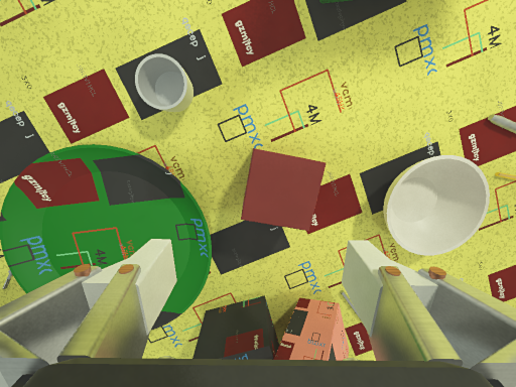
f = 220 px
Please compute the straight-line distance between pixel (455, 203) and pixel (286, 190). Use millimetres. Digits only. 170
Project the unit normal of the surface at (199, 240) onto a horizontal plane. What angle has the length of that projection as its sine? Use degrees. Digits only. 31
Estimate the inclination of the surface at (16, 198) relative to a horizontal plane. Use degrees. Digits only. 36
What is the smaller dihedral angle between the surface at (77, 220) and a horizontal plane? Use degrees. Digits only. 0
